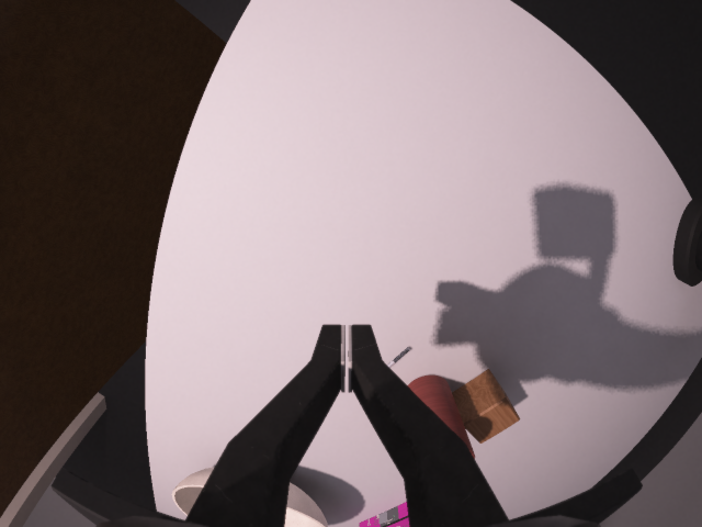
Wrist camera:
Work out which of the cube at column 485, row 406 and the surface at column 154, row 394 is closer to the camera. cube at column 485, row 406
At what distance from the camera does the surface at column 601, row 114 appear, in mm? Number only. 141
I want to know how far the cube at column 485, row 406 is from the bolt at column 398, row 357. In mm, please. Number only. 72
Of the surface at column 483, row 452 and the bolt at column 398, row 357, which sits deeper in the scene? surface at column 483, row 452
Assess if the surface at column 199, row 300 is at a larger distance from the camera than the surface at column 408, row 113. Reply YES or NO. YES
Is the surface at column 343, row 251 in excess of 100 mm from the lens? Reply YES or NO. YES
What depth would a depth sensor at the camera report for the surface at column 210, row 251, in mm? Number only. 175
